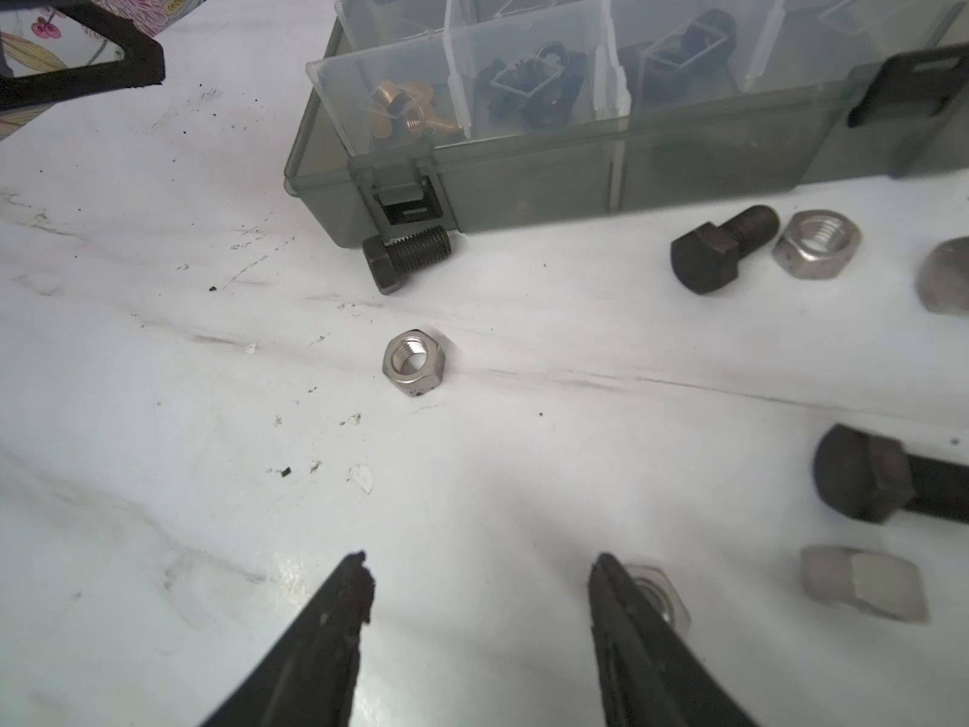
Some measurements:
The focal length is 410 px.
From the wrist camera's view, if the gripper slides left, is it moving toward or away from the nut near (814,251)? -> away from
If the gripper slid straight sideways into the nut near (814,251), which side of the nut near (814,251), as the camera sees it, would take the hit, left or right? -> left
If the gripper swept sideways toward the black bolt near (709,251), which of its sides, left or right, would the gripper reach last, as seen from the camera? -> right
